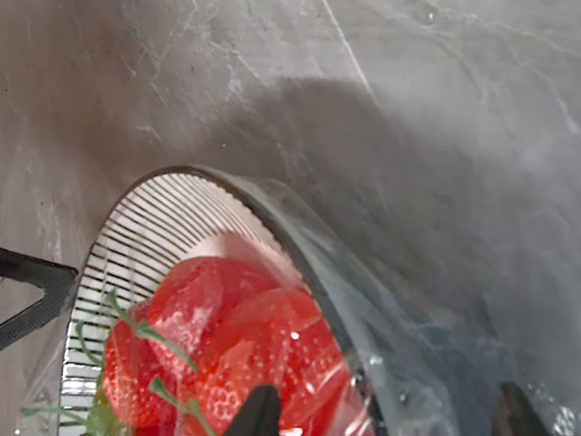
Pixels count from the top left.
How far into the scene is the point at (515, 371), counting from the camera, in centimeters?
13.7 centimeters.
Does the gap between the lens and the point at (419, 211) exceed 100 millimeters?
Yes.
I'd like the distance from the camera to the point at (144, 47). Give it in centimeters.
30.1 centimeters.
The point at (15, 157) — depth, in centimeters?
49.9 centimeters.
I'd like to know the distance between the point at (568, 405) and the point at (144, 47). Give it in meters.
0.258 meters.
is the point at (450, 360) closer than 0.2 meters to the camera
Yes.
